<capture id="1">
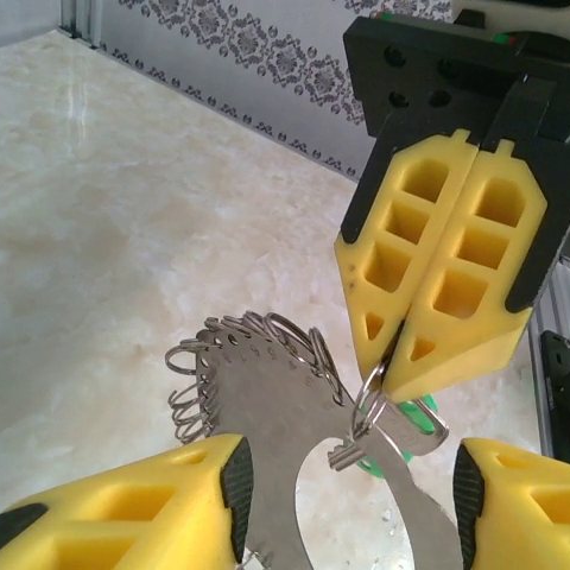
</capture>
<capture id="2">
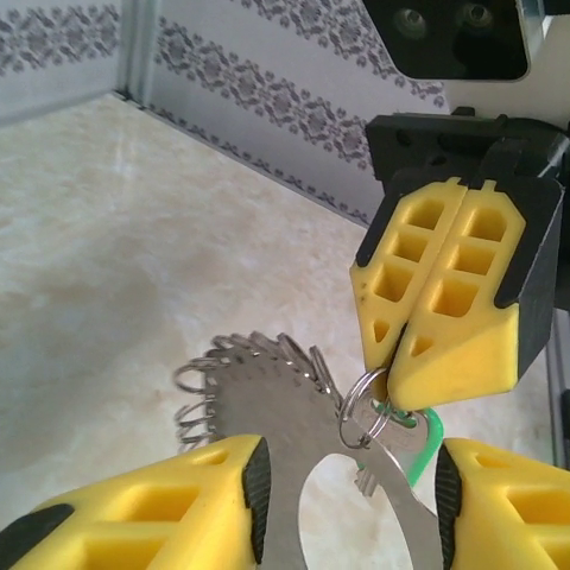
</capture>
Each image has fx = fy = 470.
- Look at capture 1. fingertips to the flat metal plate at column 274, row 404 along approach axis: 41 millimeters.
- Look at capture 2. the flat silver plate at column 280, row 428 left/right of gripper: Left.
